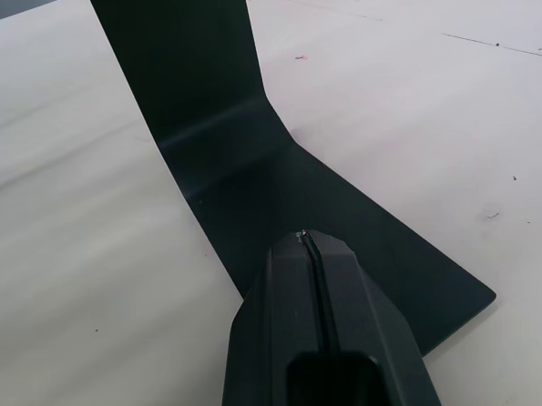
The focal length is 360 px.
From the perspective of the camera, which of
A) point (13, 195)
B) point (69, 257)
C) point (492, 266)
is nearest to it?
point (492, 266)

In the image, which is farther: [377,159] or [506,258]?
[377,159]

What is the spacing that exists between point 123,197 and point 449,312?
0.445ft

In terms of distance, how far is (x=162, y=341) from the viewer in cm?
10.7

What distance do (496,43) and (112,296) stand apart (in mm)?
244

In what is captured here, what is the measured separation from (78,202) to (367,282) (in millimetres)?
148

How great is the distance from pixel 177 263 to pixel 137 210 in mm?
39

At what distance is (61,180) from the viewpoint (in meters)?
0.186

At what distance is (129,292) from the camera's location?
0.402 ft

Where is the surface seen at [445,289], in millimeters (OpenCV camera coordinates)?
(49, 24, 99)

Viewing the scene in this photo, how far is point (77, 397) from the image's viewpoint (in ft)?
0.327

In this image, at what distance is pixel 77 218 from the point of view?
0.159 m

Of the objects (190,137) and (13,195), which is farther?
(13,195)

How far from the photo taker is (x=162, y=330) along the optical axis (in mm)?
109

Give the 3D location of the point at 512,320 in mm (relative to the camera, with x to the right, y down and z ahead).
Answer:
(64, 31, 94)

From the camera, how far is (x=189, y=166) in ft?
0.463

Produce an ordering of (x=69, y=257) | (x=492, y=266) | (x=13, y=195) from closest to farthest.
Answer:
1. (x=492, y=266)
2. (x=69, y=257)
3. (x=13, y=195)

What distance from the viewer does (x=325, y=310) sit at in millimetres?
62

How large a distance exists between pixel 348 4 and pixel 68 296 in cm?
30.3

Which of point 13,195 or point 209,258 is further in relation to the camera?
point 13,195

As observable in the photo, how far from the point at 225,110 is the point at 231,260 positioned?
0.210 ft

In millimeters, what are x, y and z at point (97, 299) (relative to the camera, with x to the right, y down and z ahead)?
(-60, 34, 124)

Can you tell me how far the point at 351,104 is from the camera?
18.7cm
